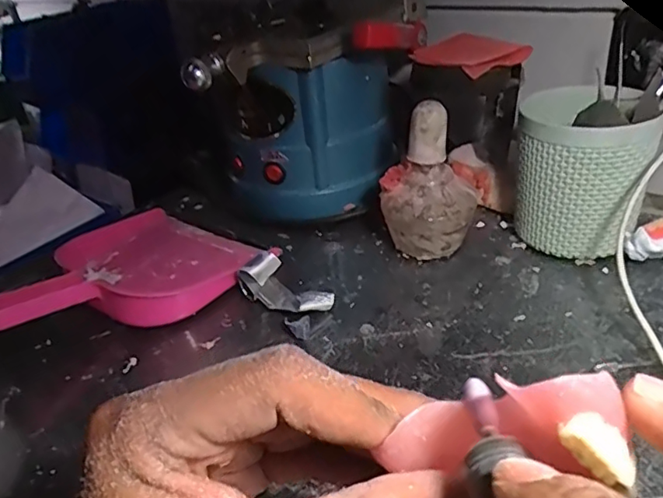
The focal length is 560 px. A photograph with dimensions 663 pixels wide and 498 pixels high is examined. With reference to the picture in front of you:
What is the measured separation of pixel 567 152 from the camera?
0.39m

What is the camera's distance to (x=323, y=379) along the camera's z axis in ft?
0.47

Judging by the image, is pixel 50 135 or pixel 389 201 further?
pixel 50 135

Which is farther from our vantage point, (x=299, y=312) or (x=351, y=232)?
(x=351, y=232)

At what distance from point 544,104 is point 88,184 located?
539mm

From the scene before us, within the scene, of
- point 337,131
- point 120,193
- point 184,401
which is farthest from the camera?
point 120,193

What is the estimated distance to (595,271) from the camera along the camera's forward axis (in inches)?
16.71

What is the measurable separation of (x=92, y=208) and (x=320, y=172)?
0.966 feet

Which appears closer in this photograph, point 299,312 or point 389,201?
point 299,312

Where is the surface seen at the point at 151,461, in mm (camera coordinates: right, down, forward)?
(-45, 53, 137)

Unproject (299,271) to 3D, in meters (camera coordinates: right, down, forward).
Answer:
(-0.027, 0.019, 0.462)

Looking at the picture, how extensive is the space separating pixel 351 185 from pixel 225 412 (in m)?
0.40

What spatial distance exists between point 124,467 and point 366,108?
413 mm

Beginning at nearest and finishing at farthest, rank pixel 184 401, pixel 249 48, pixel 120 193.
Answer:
pixel 184 401
pixel 249 48
pixel 120 193

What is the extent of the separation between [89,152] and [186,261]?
0.46 meters

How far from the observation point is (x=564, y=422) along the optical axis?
0.374ft

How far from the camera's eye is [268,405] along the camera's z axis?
0.453 ft

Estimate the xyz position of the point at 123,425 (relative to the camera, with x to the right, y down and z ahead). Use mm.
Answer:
(-53, 45, 139)

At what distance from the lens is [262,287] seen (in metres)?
0.43

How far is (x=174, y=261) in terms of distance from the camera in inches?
19.10

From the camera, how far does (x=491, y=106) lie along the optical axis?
0.49m

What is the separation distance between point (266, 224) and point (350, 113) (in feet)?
0.43

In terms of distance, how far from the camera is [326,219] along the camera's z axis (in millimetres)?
515
